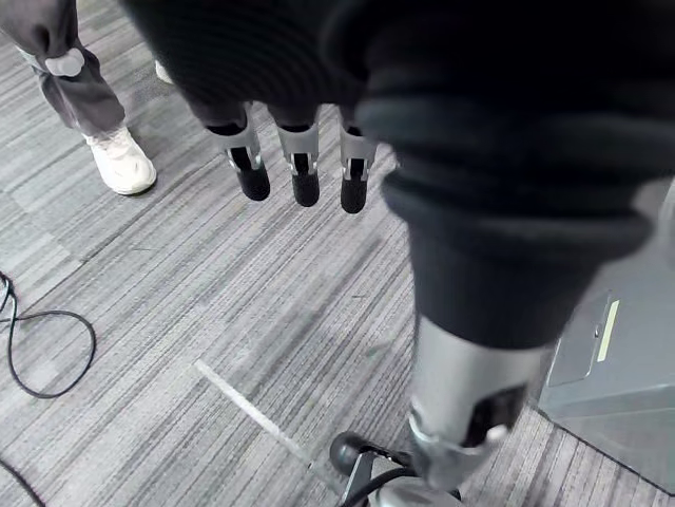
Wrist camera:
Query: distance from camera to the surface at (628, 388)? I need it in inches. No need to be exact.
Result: 13 inches
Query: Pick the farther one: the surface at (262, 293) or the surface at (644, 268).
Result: the surface at (262, 293)
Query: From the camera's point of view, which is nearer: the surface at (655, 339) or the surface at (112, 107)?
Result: the surface at (655, 339)
